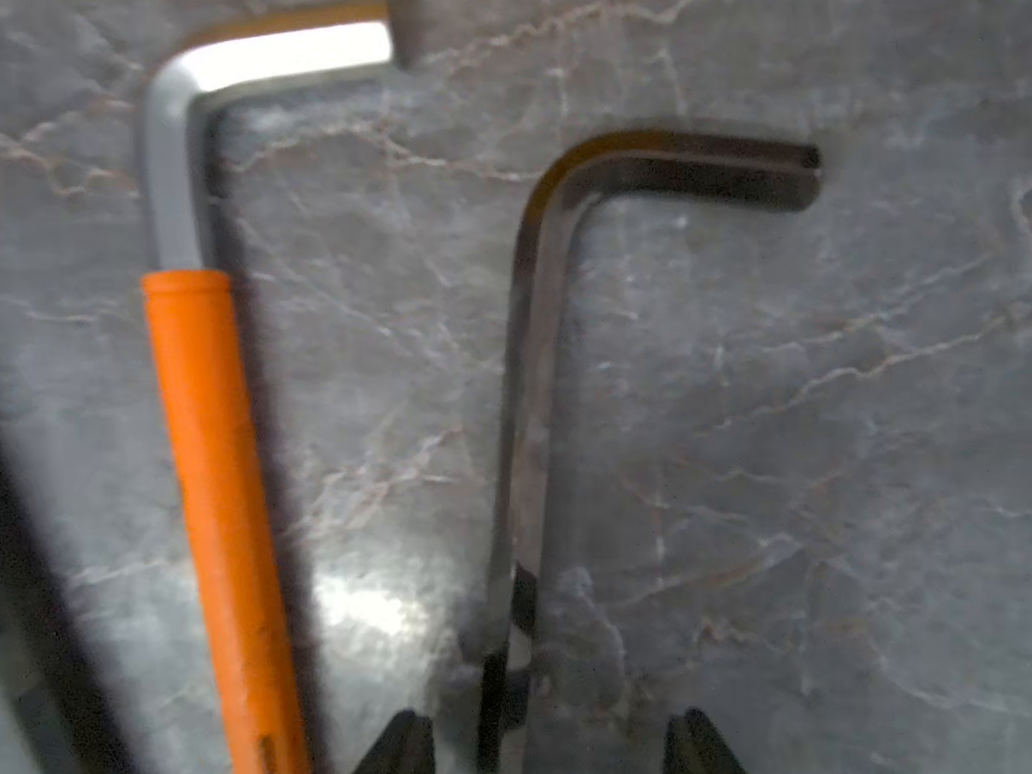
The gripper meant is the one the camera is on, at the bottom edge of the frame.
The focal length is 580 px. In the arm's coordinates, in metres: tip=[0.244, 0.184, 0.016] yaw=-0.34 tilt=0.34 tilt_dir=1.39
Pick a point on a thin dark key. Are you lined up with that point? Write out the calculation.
Thin dark key: at (522, 420)
Spot straight below the gripper: (546, 728)
Offset right in the image ≈ -0.003 m
Offset up in the image ≈ 0.051 m
Image right, in the arm's axes = (cos(yaw), sin(yaw)) = (cos(-0.34), sin(-0.34)) = (0.943, -0.333)
Image up, in the arm's axes = (-sin(yaw), cos(yaw)) = (0.333, 0.943)
Move = offset right * image right + offset up * image up = -0.003 * (0.943, -0.333) + 0.051 * (0.333, 0.943) = (0.014, 0.049) m
Goal = tip + move = (0.244, 0.184) + (0.014, 0.049) = (0.258, 0.233) m
Length of the move = sqrt(0.014^2 + 0.049^2) = 0.051 m
Lined up (within 0.02 m)? 0.051 >= 0.02, so no
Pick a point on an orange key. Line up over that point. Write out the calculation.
Orange key: at (216, 491)
Spot straight below the gripper: (546, 728)
Offset right in the image ≈ -0.050 m
Offset up in the image ≈ 0.042 m
Image right, in the arm's axes = (cos(yaw), sin(yaw)) = (cos(-0.34), sin(-0.34)) = (0.943, -0.333)
Image up, in the arm's axes = (-sin(yaw), cos(yaw)) = (0.333, 0.943)
Move = offset right * image right + offset up * image up = -0.050 * (0.943, -0.333) + 0.042 * (0.333, 0.943) = (-0.033, 0.056) m
Goal = tip + move = (0.244, 0.184) + (-0.033, 0.056) = (0.211, 0.240) m
Length of the move = sqrt((-0.033)^2 + 0.056^2) = 0.065 m
Lined up before the move (within 0.02 m)? 0.065 >= 0.02, so no
